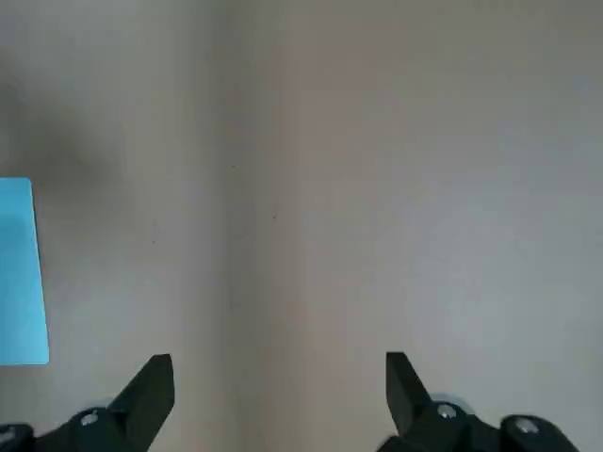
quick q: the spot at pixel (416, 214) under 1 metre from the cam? Yes
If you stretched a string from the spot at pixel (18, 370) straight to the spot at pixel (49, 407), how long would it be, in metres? The straight-line distance between the spot at pixel (18, 370) and the spot at pixel (49, 407) is 0.080 metres.
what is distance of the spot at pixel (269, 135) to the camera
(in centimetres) In this image, the depth of the spot at pixel (269, 135) is roughly 56.4 centimetres.
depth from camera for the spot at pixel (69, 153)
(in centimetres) From where the picture was taken, the spot at pixel (69, 153) is about 56.5 centimetres away.
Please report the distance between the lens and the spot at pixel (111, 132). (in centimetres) Measured from the camera, the spot at pixel (111, 132) is 56.2 centimetres away.
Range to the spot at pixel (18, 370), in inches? Seen from the camera, the spot at pixel (18, 370) lies at a depth of 23.7 inches.
